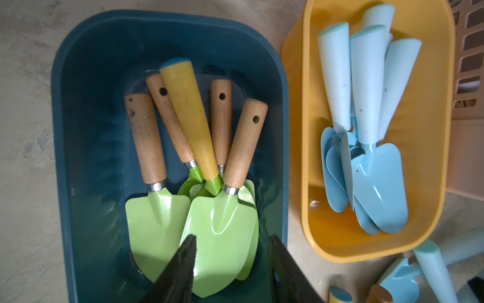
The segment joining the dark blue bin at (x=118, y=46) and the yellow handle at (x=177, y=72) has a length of 51 mm.
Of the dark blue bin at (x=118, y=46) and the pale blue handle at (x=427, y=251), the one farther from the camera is the pale blue handle.
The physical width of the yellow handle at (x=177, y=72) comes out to 22 mm.
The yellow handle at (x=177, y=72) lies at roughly 126 mm from the camera.
